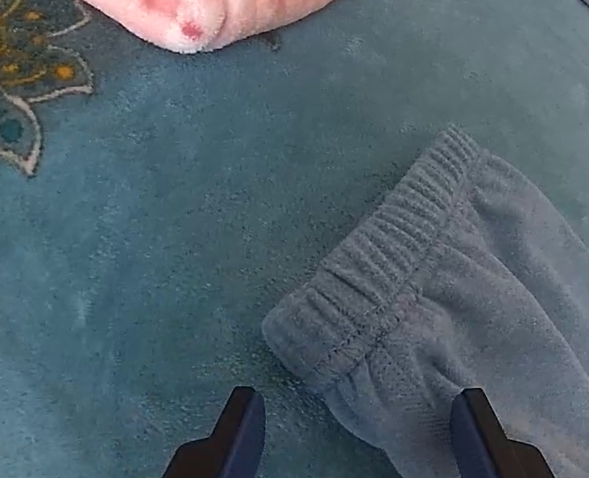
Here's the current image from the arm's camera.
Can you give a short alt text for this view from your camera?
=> Robot gripper reaching toward a garment on teal fabric
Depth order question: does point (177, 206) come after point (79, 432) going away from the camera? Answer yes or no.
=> yes
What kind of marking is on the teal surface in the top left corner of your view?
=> A floral design with pale outlines
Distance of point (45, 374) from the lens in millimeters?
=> I'd say 119 mm.
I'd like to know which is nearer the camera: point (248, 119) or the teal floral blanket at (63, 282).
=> The closer one is the teal floral blanket at (63, 282).
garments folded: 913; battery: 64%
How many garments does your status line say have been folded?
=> 913 garments
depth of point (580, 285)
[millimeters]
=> 181 mm from the camera.
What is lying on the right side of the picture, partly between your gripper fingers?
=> It is a grey piece of clothing with a gathered elastic band.
